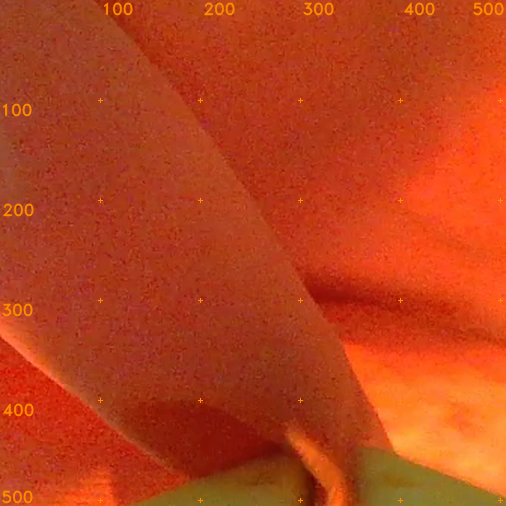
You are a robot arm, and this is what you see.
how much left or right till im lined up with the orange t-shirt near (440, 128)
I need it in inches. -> 1.8 inches to the right.
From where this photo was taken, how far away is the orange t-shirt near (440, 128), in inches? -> 9.5 inches.
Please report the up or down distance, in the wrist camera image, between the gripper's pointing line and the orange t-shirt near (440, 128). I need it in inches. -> 0.5 inches up.
